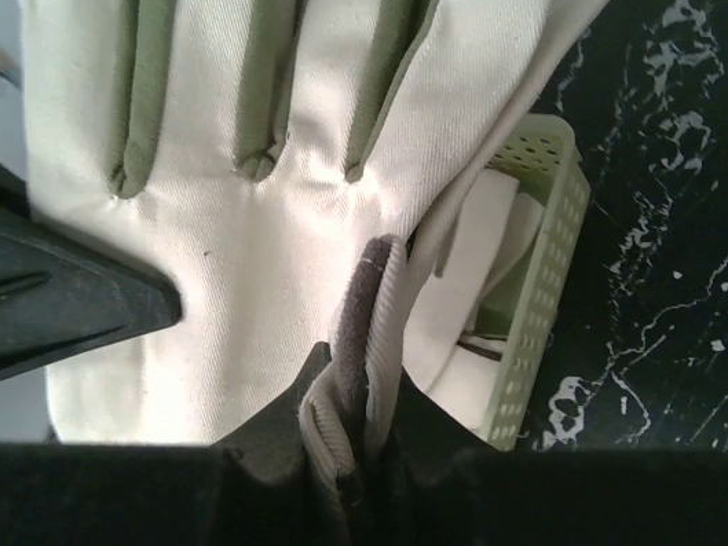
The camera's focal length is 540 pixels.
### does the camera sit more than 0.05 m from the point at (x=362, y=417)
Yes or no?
Yes.

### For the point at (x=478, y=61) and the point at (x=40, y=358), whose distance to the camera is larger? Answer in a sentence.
The point at (x=40, y=358) is further away.

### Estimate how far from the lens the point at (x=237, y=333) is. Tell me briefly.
Approximately 0.151 m.

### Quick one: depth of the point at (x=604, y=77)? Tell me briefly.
Approximately 0.394 m.

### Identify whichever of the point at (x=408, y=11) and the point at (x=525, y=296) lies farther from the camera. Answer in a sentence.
It's the point at (x=525, y=296).

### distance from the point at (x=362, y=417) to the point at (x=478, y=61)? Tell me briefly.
~0.078 m

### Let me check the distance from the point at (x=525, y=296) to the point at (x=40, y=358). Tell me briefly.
Estimated: 0.242 m.

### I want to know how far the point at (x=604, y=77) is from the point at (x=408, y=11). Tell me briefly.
Roughly 0.321 m.

